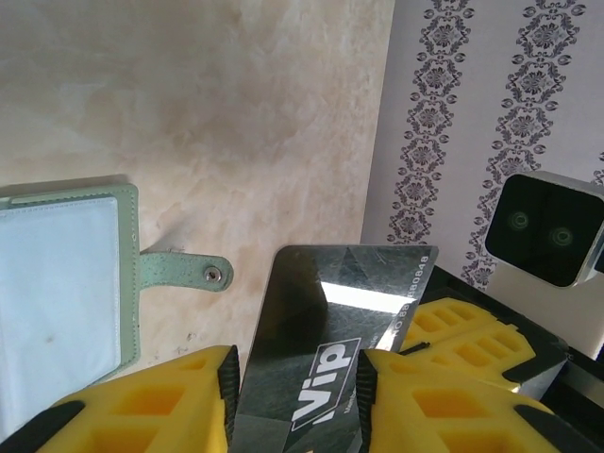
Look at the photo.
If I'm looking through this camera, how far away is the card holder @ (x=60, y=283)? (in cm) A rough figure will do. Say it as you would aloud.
Sixteen centimetres.
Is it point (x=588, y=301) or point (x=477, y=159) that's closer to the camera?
Point (x=588, y=301).
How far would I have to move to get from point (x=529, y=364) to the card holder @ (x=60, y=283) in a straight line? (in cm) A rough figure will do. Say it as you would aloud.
Nineteen centimetres.
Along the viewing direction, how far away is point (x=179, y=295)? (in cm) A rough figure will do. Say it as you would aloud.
Twenty-four centimetres.
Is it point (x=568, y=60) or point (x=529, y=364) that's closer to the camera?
Point (x=529, y=364).
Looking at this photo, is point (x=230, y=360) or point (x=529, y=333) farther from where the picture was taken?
Point (x=529, y=333).
